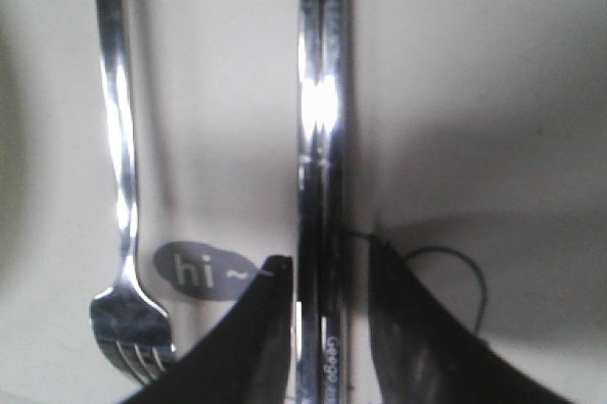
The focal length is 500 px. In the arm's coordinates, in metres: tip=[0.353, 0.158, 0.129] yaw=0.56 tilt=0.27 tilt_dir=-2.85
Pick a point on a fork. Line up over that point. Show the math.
Fork: at (133, 331)
Where the gripper would land: (346, 269)
Offset right in the picture ≈ -0.056 m
Offset up in the picture ≈ -0.019 m
Picture right, in the arm's axes = (cos(yaw), sin(yaw)) = (cos(0.56), sin(0.56)) = (0.847, 0.531)
Picture up, in the arm's axes = (-sin(yaw), cos(yaw)) = (-0.531, 0.847)
Move = offset right × picture right + offset up × picture up = -0.056 × (0.847, 0.531) + (-0.019) × (-0.531, 0.847) = (-0.037, -0.046) m
Target = tip + move = (0.353, 0.158) + (-0.037, -0.046) = (0.316, 0.112) m
Distance to move = √((-0.037)² + (-0.046)²) = 0.059 m
Lined up already (within 0.02 m)? 0.059 ≥ 0.02, so no
